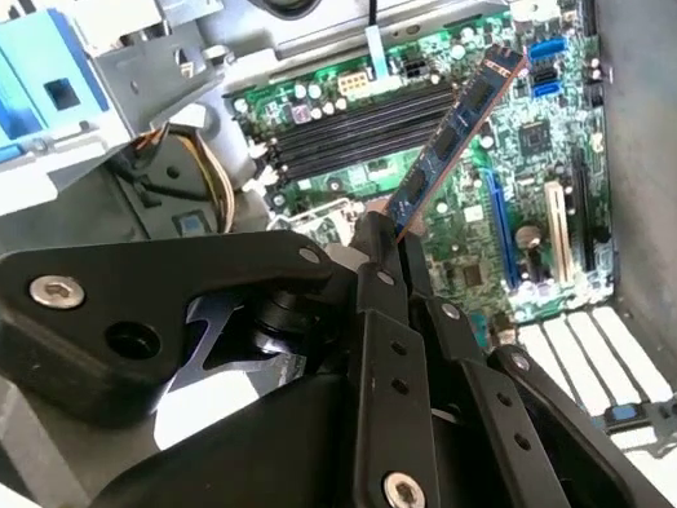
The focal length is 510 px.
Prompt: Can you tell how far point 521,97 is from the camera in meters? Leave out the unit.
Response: 0.343

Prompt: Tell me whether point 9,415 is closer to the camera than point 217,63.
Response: Yes.

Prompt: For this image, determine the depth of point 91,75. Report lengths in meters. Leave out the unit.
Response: 0.205

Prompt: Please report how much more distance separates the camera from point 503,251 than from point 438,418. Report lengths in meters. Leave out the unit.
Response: 0.305

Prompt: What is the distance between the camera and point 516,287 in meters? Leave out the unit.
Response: 0.411

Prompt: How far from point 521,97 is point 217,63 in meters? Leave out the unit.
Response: 0.205

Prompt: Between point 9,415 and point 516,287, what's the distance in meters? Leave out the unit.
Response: 0.391

